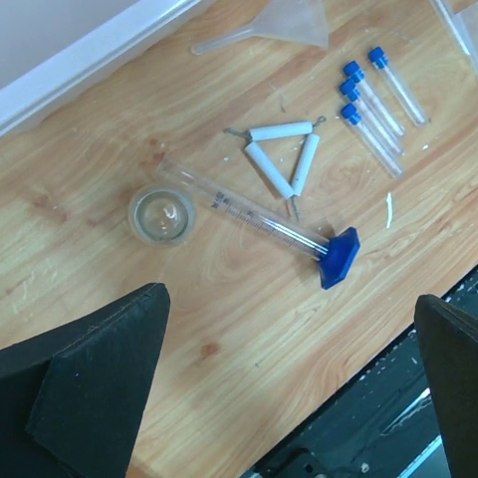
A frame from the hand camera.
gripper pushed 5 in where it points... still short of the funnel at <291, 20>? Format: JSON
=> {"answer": true}
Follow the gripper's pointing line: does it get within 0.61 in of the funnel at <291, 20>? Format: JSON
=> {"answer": false}
